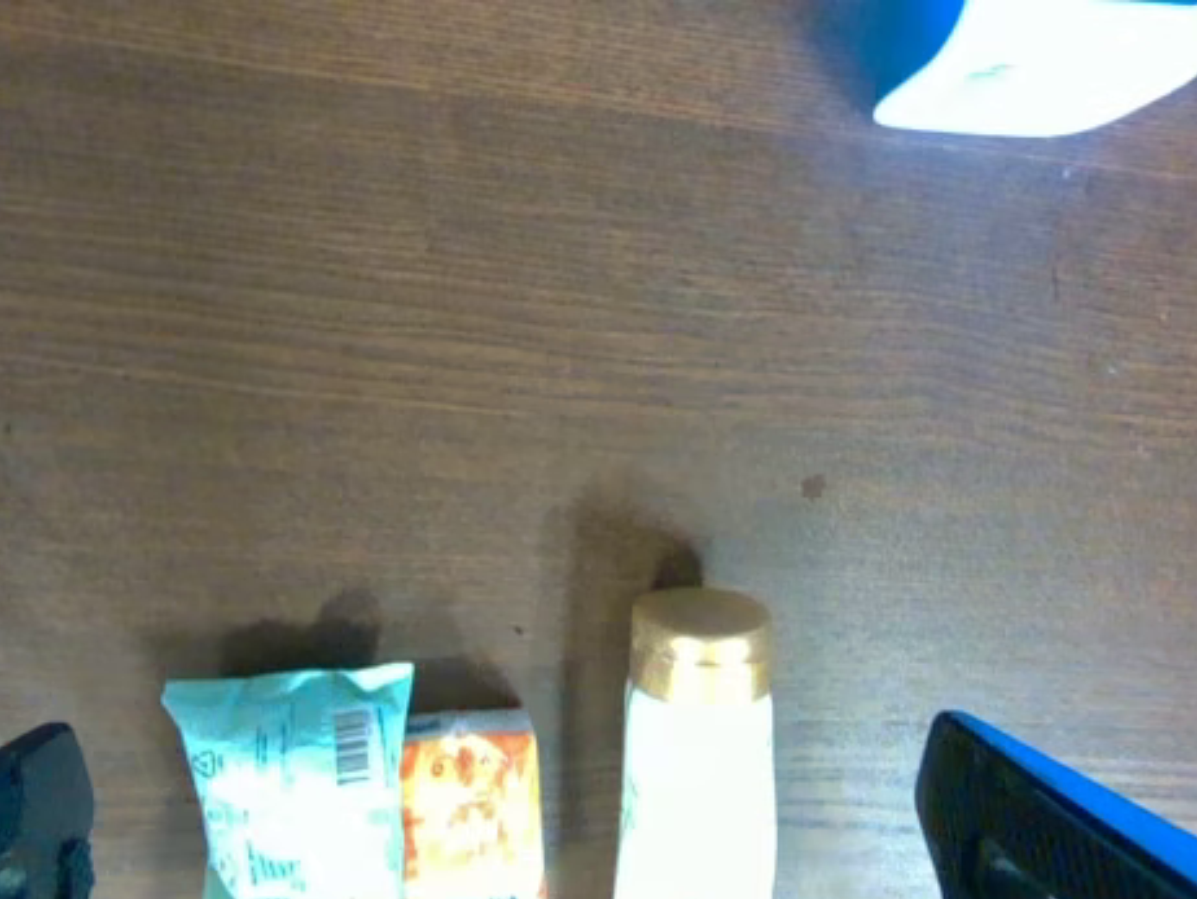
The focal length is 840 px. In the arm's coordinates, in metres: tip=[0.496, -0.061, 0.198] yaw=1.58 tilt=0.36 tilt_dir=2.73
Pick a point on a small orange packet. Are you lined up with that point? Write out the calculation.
Small orange packet: pixel (475, 889)
Going straight down, the gripper lands at: (421, 487)
Error right in the image ~ 0.018 m
Error up in the image ~ -0.140 m
Image right, in the arm's axes = (cos(yaw), sin(yaw)) = (cos(1.58), sin(1.58)) = (-0.009, 1.000)
Image up, in the arm's axes = (-sin(yaw), cos(yaw)) = (-1.000, -0.009)
Move = error right * image right + error up * image up = 0.018 * (-0.009, 1.000) + (-0.140) * (-1.000, -0.009) = (0.140, 0.019) m
Target = tip + move = (0.496, -0.061) + (0.140, 0.019) = (0.636, -0.042) m
Distance to move = sqrt(0.140**2 + 0.019**2) = 0.141 m
Lined up (within 0.02 m)? 0.141 >= 0.02, so no
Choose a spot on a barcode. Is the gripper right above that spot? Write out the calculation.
Barcode: pixel (348, 716)
Going straight down, the gripper lands at: (421, 487)
Error right in the image ~ -0.026 m
Error up in the image ~ -0.073 m
Image right, in the arm's axes = (cos(yaw), sin(yaw)) = (cos(1.58), sin(1.58)) = (-0.009, 1.000)
Image up, in the arm's axes = (-sin(yaw), cos(yaw)) = (-1.000, -0.009)
Move = error right * image right + error up * image up = -0.026 * (-0.009, 1.000) + (-0.073) * (-1.000, -0.009) = (0.073, -0.025) m
Target = tip + move = (0.496, -0.061) + (0.073, -0.025) = (0.569, -0.086) m
Distance to move = sqrt(0.073**2 + (-0.025)**2) = 0.077 m
Lined up (within 0.02 m)? 0.077 >= 0.02, so no
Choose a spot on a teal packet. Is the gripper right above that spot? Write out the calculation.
Teal packet: pixel (291, 737)
Going straight down, the gripper lands at: (421, 487)
Error right in the image ~ -0.044 m
Error up in the image ~ -0.077 m
Image right, in the arm's axes = (cos(yaw), sin(yaw)) = (cos(1.58), sin(1.58)) = (-0.009, 1.000)
Image up, in the arm's axes = (-sin(yaw), cos(yaw)) = (-1.000, -0.009)
Move = error right * image right + error up * image up = -0.044 * (-0.009, 1.000) + (-0.077) * (-1.000, -0.009) = (0.077, -0.043) m
Target = tip + move = (0.496, -0.061) + (0.077, -0.043) = (0.573, -0.104) m
Distance to move = sqrt(0.077**2 + (-0.043)**2) = 0.088 m
Lined up (within 0.02 m)? 0.088 >= 0.02, so no
